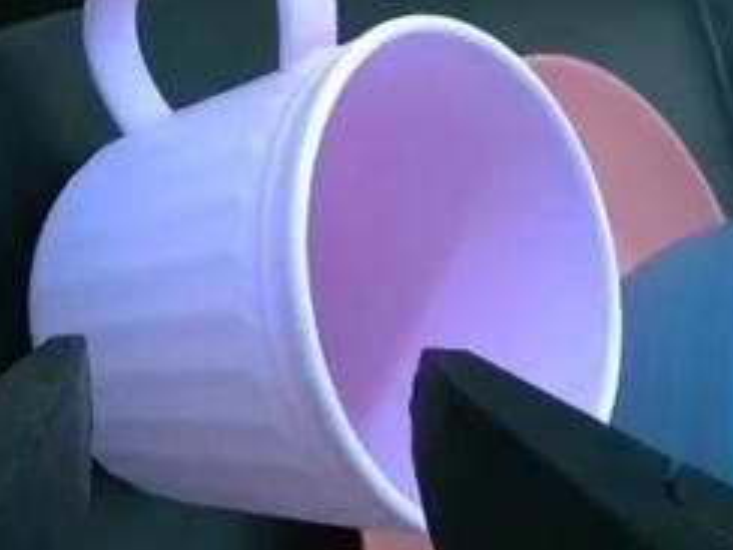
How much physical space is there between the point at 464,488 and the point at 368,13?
226 millimetres

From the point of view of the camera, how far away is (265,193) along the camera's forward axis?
0.461 feet

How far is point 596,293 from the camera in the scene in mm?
195

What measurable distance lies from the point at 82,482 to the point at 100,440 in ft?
0.277

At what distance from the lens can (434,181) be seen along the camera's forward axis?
0.205m

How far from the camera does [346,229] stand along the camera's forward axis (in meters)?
0.214

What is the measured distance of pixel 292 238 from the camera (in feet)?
0.444

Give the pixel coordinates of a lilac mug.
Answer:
(322, 311)

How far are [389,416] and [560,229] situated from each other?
2.07 inches

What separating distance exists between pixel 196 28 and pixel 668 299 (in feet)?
0.479

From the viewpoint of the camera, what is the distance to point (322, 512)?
6.12 inches

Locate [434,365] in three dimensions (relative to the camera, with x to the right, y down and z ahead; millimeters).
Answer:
(6, 9, 103)

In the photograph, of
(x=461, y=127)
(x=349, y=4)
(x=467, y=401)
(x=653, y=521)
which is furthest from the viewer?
(x=349, y=4)

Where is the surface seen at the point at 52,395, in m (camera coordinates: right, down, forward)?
(-0.028, 0.011, 0.085)

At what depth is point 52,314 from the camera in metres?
0.175

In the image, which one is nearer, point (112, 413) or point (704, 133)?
point (112, 413)

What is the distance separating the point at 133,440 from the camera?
16.8 cm

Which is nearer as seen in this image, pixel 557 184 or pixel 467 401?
pixel 467 401
